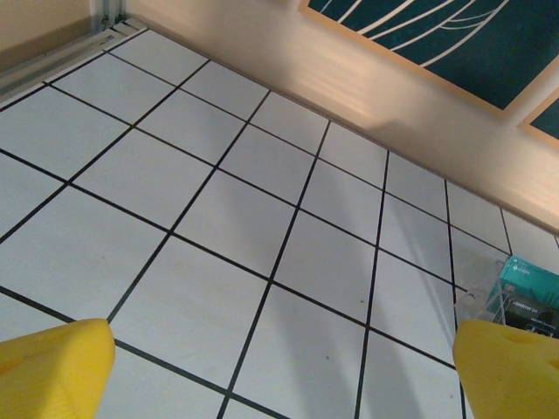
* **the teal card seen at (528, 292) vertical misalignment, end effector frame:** Down 0.150m.
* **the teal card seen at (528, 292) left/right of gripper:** Right.
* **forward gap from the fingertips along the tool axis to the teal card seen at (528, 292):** 0.200m.
